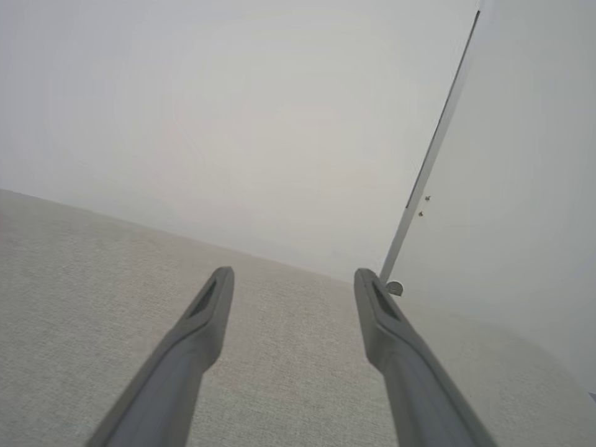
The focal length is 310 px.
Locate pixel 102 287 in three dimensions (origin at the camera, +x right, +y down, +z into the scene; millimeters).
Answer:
(-212, 69, 323)

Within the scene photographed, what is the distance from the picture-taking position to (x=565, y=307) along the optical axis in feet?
2.395

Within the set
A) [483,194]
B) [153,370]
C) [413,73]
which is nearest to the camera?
[153,370]

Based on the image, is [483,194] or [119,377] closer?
[119,377]

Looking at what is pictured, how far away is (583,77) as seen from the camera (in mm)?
571

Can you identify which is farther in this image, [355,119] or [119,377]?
[355,119]

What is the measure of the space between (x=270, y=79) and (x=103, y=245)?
0.427m

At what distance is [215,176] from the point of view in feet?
2.273

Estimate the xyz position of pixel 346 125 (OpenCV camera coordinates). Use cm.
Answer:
(9.7, -19.4, 61.2)

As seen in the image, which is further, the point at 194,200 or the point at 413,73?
the point at 194,200

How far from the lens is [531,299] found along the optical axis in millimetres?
744

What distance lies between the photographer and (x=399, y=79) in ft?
1.864

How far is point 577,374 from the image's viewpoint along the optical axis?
780mm

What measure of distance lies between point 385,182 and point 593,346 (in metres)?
0.688

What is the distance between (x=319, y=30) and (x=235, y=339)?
1.799ft

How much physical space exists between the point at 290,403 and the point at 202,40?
25.35 inches

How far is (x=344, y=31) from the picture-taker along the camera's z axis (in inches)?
21.83

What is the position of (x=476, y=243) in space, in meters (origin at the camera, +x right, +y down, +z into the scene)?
(0.417, 0.046, 0.722)

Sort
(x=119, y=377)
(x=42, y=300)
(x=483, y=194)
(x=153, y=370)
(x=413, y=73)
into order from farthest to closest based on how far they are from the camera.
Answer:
(x=483, y=194)
(x=413, y=73)
(x=42, y=300)
(x=119, y=377)
(x=153, y=370)

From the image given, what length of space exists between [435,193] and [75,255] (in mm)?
684

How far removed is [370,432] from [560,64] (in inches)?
28.61

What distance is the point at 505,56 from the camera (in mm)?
584

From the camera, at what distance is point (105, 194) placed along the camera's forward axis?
0.756 meters
